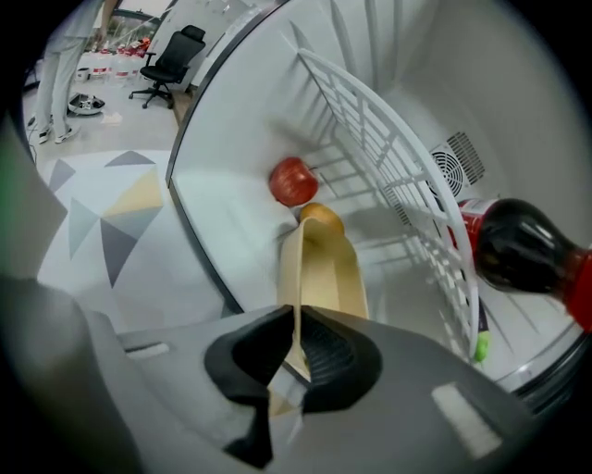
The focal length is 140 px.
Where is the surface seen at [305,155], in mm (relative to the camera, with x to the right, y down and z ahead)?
(16, -152, 248)

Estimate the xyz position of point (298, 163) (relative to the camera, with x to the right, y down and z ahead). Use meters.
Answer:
(0.002, -0.116, 0.212)

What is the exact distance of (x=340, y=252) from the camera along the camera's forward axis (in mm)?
196

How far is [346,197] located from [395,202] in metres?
0.088

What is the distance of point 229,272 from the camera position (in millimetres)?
126

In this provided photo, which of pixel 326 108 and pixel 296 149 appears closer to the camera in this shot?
pixel 326 108

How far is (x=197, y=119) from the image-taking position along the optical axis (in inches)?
3.46

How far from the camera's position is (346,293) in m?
0.174

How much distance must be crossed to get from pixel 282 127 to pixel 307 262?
17.7 centimetres

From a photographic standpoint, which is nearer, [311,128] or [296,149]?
[311,128]

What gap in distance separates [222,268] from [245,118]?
154mm

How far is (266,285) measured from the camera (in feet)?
0.481

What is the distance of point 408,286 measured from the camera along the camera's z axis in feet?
0.724

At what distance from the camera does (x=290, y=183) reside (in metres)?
0.212

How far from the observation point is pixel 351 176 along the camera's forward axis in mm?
235

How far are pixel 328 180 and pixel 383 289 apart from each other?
248mm
